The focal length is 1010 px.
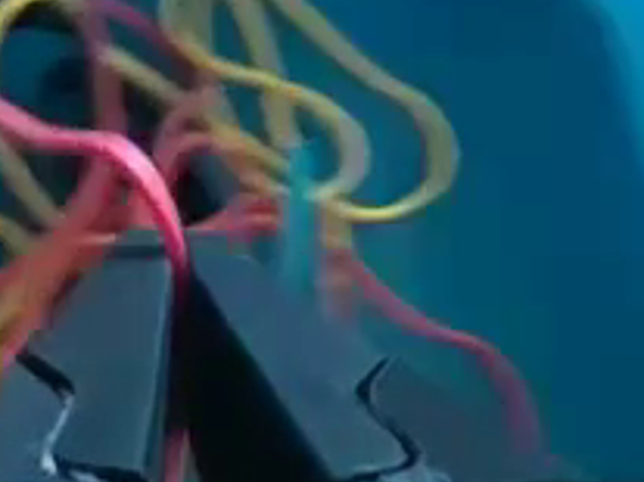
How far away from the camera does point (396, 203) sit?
0.244 meters

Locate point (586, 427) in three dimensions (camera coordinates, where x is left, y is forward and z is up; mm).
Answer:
(-56, 249, -40)

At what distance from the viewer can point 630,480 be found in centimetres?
24.9

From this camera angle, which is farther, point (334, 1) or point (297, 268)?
point (334, 1)

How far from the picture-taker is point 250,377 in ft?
0.262

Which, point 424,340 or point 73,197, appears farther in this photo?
point 424,340

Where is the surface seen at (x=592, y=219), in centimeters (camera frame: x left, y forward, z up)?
(-6.3, 26.5, 0.6)

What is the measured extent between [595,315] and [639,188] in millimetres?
37

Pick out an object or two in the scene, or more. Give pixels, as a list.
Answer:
- red band [10, 135]

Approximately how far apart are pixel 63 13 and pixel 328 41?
66 millimetres

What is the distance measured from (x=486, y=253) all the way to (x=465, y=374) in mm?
29

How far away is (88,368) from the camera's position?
73 millimetres

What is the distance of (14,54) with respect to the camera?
0.216 meters

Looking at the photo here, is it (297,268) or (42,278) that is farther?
(297,268)

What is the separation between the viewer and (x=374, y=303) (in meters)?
0.236

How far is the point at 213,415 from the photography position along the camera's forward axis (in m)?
0.092

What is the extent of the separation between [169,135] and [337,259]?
0.047m

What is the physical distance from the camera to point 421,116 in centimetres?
25.3
